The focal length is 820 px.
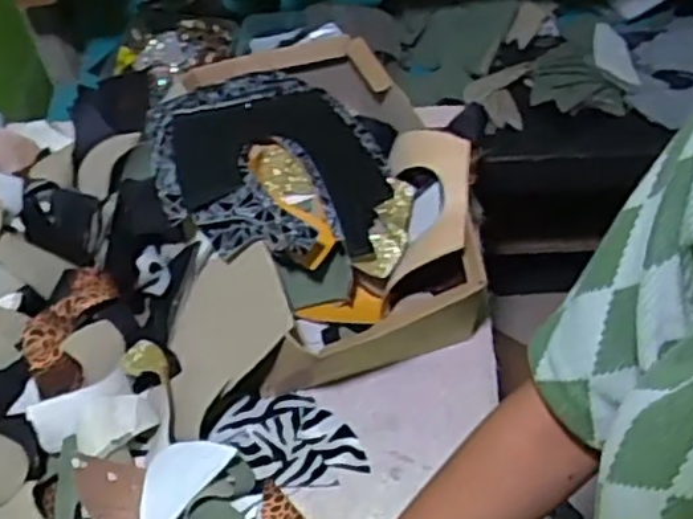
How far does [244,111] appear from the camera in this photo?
0.769 meters

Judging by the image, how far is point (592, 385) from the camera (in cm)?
42.1

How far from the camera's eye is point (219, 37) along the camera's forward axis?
45.36 inches

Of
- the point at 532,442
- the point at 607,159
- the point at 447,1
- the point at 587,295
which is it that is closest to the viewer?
the point at 587,295

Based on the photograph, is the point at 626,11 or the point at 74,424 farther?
the point at 626,11

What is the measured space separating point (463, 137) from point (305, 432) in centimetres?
30.4

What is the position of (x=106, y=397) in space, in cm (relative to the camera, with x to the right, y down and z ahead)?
(-20.9, 12.1, 70.3)

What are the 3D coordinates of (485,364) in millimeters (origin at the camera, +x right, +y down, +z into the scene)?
(131, 99, 774)

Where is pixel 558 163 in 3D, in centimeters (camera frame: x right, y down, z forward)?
(27.8, -12.6, 108.5)

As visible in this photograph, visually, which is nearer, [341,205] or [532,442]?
[532,442]

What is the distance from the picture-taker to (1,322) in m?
0.715

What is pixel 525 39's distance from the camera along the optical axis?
1.169m

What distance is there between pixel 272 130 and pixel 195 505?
0.345 metres

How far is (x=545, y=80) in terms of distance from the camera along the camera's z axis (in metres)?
1.142

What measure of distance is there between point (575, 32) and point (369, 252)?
0.630 metres

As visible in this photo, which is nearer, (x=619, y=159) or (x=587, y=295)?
(x=587, y=295)

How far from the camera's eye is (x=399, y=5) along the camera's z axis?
3.931 feet

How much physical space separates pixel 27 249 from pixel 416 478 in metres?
0.408

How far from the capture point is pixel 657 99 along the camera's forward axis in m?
1.126

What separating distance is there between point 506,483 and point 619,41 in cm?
88.1

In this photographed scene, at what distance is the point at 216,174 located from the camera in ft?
2.410

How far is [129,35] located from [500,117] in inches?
21.38

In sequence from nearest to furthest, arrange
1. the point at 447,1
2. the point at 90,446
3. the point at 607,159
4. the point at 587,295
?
the point at 587,295, the point at 90,446, the point at 607,159, the point at 447,1
